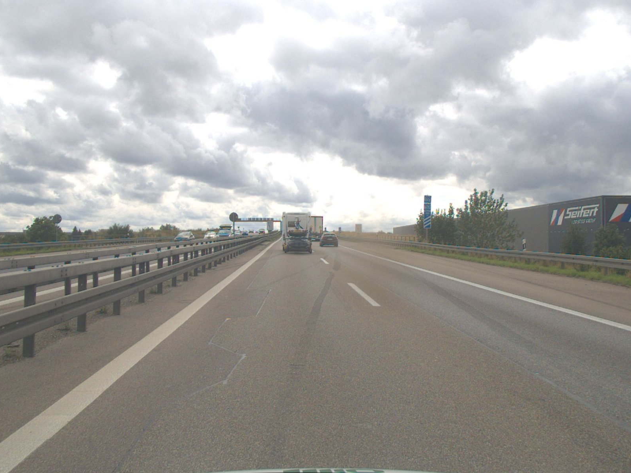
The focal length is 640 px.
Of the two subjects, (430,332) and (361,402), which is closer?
(361,402)

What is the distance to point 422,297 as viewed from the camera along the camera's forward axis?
1519 cm

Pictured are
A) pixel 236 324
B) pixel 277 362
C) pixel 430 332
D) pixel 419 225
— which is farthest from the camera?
pixel 419 225

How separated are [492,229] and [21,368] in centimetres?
5993

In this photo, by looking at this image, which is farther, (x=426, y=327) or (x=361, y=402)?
(x=426, y=327)

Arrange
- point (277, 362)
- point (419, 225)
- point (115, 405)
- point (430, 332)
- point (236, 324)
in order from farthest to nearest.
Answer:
point (419, 225) → point (236, 324) → point (430, 332) → point (277, 362) → point (115, 405)

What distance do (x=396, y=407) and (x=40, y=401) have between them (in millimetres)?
3105

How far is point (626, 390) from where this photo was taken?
631cm

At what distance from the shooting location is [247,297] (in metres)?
14.7

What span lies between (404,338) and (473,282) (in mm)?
11282

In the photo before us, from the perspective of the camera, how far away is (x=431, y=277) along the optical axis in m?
22.0

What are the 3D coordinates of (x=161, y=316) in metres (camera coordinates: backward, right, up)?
(-11.38, -2.77, -1.37)

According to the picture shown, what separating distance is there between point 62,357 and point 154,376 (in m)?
1.62

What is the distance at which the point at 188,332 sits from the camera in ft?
31.5

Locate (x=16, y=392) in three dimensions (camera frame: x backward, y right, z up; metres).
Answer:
(-5.86, -2.78, -1.38)

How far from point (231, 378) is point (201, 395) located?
26.9 inches

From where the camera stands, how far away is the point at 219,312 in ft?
39.5

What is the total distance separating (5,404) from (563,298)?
43.5 feet

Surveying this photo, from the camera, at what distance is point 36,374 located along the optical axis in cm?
671

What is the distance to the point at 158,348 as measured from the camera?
322 inches

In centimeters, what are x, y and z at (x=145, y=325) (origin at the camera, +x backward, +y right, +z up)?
(-1029, -276, -138)

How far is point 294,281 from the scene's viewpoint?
19.3 meters

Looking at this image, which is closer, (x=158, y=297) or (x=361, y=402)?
(x=361, y=402)
